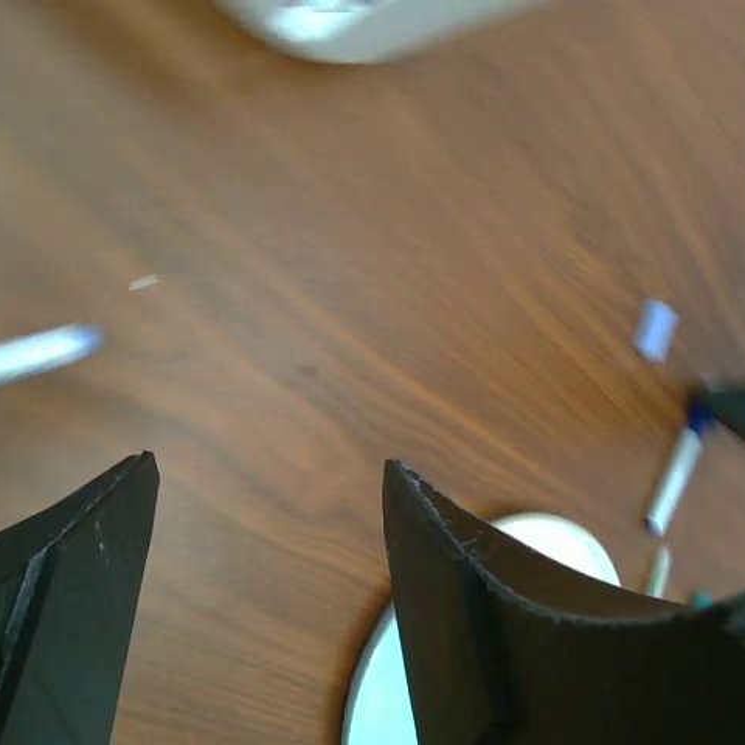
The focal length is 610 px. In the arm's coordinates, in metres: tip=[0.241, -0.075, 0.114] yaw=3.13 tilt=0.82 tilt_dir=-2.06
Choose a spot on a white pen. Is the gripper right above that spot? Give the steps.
White pen: at (688, 449)
Going straight down, the gripper lands at: (158, 405)
Offset right in the picture ≈ 0.362 m
Offset up in the picture ≈ -0.058 m
Picture right, in the arm's axes = (cos(yaw), sin(yaw)) = (cos(3.13), sin(3.13)) = (-1.000, 0.012)
Picture up, in the arm's axes = (-sin(yaw), cos(yaw)) = (-0.012, -1.000)
Move = offset right * picture right + offset up * picture up = 0.362 * (-1.000, 0.012) + (-0.058) * (-0.012, -1.000) = (-0.361, 0.062) m
Goal = tip + move = (0.241, -0.075) + (-0.361, 0.062) = (-0.120, -0.013) m
Length of the move = sqrt((-0.361)^2 + 0.062^2) = 0.366 m
Lined up (within 0.02 m)? 0.366 >= 0.02, so no
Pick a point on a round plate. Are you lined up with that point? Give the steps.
Round plate: at (377, 710)
Going straight down, the gripper lands at: (158, 405)
Offset right in the picture ≈ 0.106 m
Offset up in the picture ≈ -0.165 m
Picture right, in the arm's axes = (cos(yaw), sin(yaw)) = (cos(3.13), sin(3.13)) = (-1.000, 0.012)
Picture up, in the arm's axes = (-sin(yaw), cos(yaw)) = (-0.012, -1.000)
Move = offset right * picture right + offset up * picture up = 0.106 * (-1.000, 0.012) + (-0.165) * (-0.012, -1.000) = (-0.104, 0.166) m
Goal = tip + move = (0.241, -0.075) + (-0.104, 0.166) = (0.137, 0.091) m
Length of the move = sqrt((-0.104)^2 + 0.166^2) = 0.196 m
Lined up (within 0.02 m)? 0.196 >= 0.02, so no
